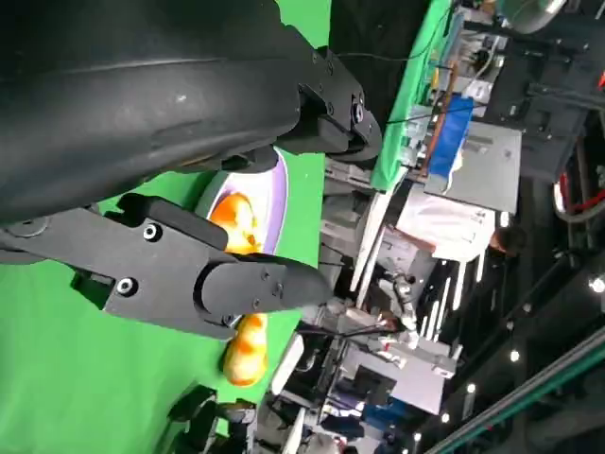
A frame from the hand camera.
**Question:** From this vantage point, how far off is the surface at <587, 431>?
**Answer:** 3.5 meters

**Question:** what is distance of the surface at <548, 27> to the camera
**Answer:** 2.1 meters

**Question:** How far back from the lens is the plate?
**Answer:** 0.5 meters

